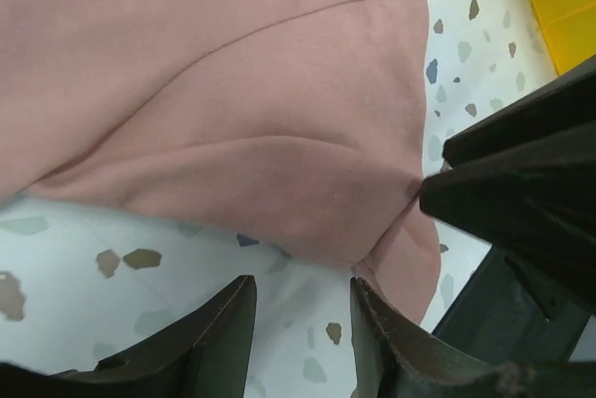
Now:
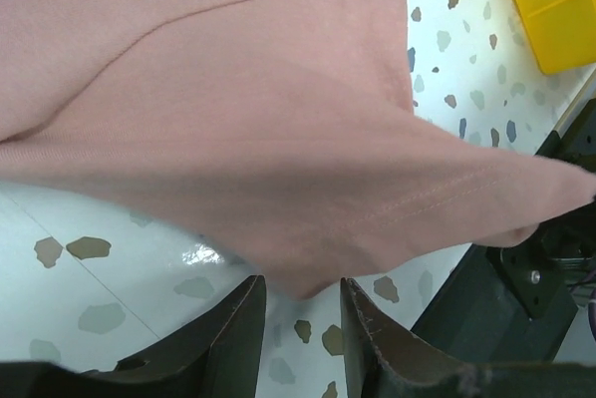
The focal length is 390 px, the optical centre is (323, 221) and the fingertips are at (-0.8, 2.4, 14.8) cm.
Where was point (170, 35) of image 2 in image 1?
[207, 65]
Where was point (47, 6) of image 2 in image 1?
[103, 46]
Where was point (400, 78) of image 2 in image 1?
[416, 96]
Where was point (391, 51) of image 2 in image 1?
[411, 66]
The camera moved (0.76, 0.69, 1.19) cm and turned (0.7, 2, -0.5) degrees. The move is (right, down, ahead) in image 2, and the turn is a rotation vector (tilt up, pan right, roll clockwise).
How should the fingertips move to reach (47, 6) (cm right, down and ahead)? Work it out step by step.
Match in image 1: (103, 46)
Lens distortion: small
Corrected for the turn = (103, 46) rotated by (-0.7, -2, 0.5) degrees = (88, 46)
Parallax in x = 88 - 47 = 41 px
Pixels from centre = 88 - 323 = -235 px
Depth = (focal length * move right - pixels from centre * move ahead) / parallax = (390 * 0.76 - (-235) * 1.19) / 41 = (296.4 - (-279.65)) / 41 = 576.05 / 41 = 14.0 cm
Right of the camera = (x - centre x) * depth / focal length = (47 - 323) * 14.0 / 390 = -9.9 cm
Down from the camera = (y - centre y) * depth / focal length = (6 - 221) * 14.0 / 390 = -7.7 cm
Offset = (right, down, depth) - fingertips = (-9.9, -7.7, 14.0) - (-0.8, 2.4, 14.8) = (-9.1, -10.1, -0.8) cm
Between the fingers? no
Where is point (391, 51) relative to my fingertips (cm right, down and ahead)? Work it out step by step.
Match in image 1: (411, 66)
Lens distortion: small
Corrected for the turn = (411, 66) rotated by (-0.7, -2, 0.5) degrees = (398, 73)
Parallax in y = 73 - 51 = 22 px
Pixels from centre = 73 - 221 = -148 px
Depth = (focal length * move down - pixels from centre * move ahead) / parallax = (390 * 0.69 - (-148) * 1.19) / 22 = (269.1 - (-176.12)) / 22 = 445.22 / 22 = 20.2 cm
Right of the camera = (x - centre x) * depth / focal length = (391 - 323) * 20.2 / 390 = 3.5 cm
Down from the camera = (y - centre y) * depth / focal length = (51 - 221) * 20.2 / 390 = -8.8 cm
Offset = (right, down, depth) - fingertips = (3.5, -8.8, 20.2) - (-0.8, 2.4, 14.8) = (4.3, -11.2, 5.4) cm
Between the fingers? no
